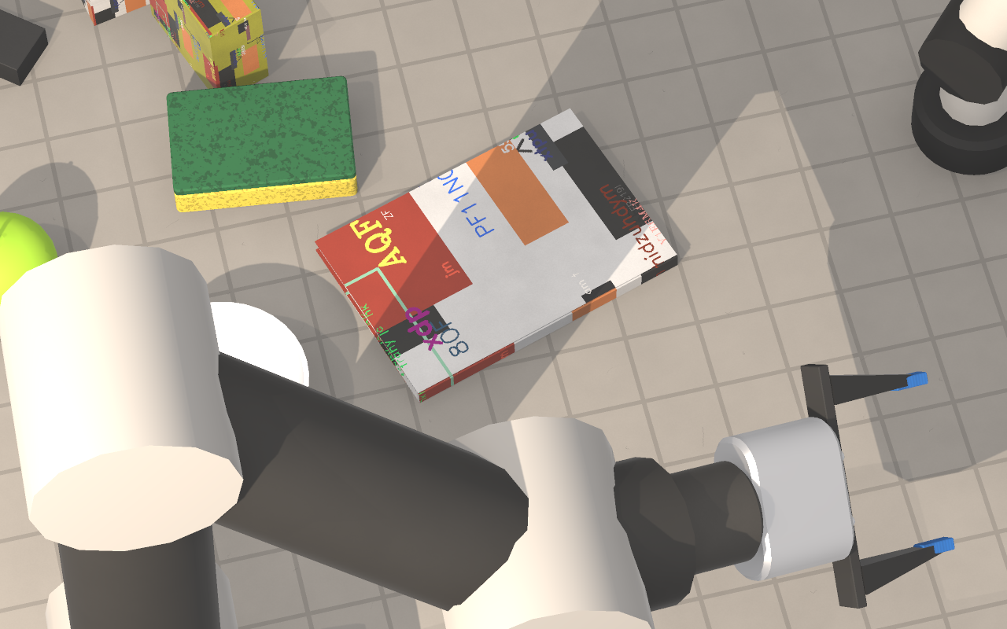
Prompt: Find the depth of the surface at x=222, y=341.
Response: 247 centimetres

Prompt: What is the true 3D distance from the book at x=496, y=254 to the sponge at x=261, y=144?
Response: 16 centimetres

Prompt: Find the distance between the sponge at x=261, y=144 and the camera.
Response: 252 centimetres

